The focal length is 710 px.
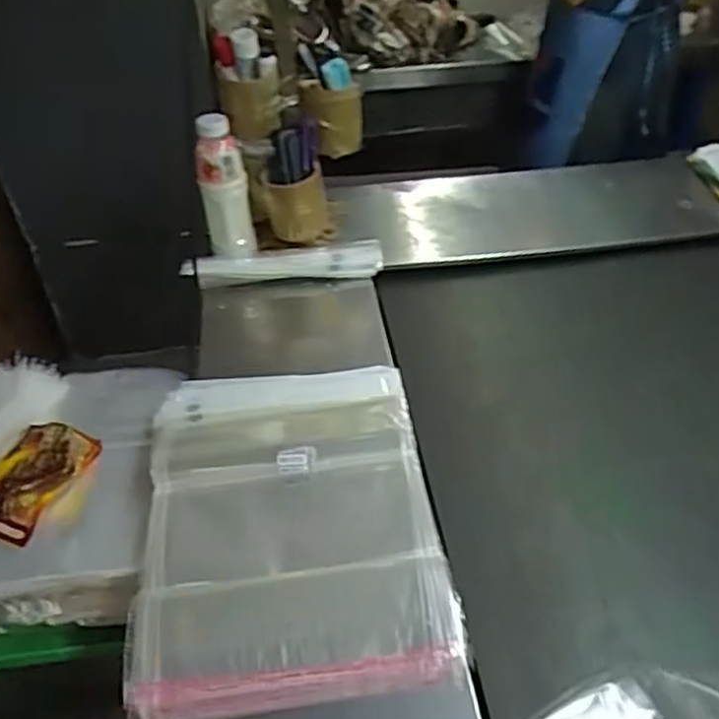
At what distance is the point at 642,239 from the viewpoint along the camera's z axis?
1.064 m

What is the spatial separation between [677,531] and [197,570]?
47.6 cm

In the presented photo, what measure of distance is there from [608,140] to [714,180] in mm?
326

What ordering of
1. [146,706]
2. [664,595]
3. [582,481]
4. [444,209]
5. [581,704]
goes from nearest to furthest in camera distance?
[581,704]
[146,706]
[664,595]
[582,481]
[444,209]

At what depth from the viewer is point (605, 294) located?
3.113 ft

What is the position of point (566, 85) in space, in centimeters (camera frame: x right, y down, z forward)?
(40.2, -53.2, 135.5)

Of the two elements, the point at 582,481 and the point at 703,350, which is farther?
the point at 703,350

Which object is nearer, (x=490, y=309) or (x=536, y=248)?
(x=490, y=309)

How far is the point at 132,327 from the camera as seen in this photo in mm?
1850

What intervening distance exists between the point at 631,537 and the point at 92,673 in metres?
0.554

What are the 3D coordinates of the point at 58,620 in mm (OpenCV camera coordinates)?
(-300, 260, 718)

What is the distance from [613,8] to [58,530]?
1.236 metres

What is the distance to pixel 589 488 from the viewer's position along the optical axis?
30.04 inches

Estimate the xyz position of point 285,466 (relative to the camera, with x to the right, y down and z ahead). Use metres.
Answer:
(-0.077, 0.111, 0.741)

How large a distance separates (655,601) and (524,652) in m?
0.134

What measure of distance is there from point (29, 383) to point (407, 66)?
43.78 inches

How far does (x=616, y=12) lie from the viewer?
1269 mm

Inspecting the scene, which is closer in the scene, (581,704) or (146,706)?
(581,704)

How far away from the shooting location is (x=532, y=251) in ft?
3.461

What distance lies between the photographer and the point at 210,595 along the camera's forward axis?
2.116 ft

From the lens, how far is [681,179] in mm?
1142

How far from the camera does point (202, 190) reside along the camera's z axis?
0.954 m

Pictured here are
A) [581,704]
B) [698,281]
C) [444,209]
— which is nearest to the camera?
[581,704]
